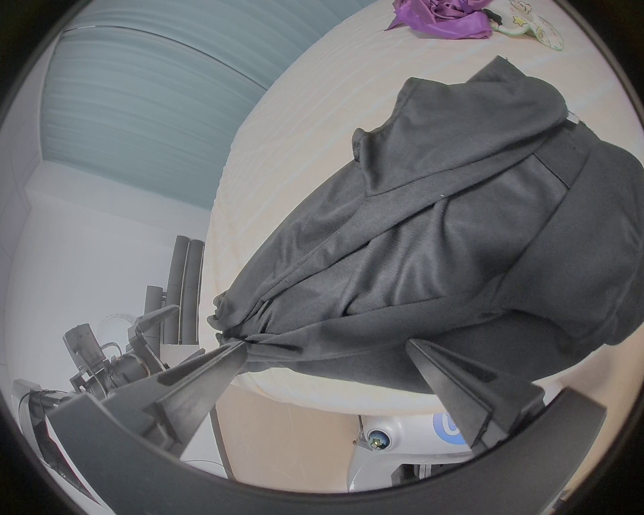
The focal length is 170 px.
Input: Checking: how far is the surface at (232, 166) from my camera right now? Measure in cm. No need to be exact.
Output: 67
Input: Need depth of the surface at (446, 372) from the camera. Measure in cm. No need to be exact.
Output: 5
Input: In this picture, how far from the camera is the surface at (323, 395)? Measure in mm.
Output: 151
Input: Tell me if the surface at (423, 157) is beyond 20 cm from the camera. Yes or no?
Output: no
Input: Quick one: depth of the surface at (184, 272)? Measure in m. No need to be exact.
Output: 1.59
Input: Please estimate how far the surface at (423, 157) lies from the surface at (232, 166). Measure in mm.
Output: 800
